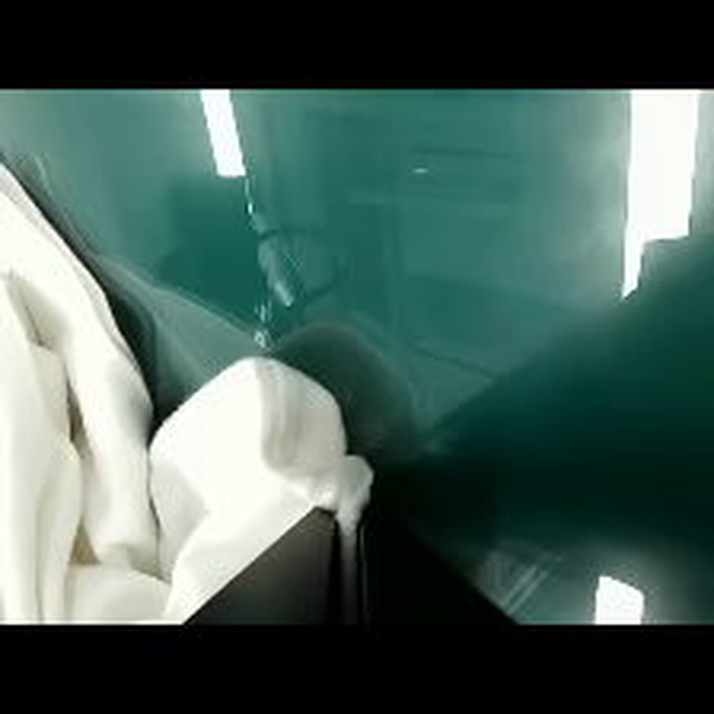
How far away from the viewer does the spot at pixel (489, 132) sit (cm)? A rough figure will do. around 11 cm
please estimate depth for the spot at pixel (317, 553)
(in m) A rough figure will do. around 0.13 m
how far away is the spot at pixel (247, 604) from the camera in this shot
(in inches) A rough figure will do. around 4 in
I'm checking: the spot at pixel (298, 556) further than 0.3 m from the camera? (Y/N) N
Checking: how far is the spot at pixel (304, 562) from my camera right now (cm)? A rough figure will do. around 13 cm
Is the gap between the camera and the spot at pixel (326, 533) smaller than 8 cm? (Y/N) N
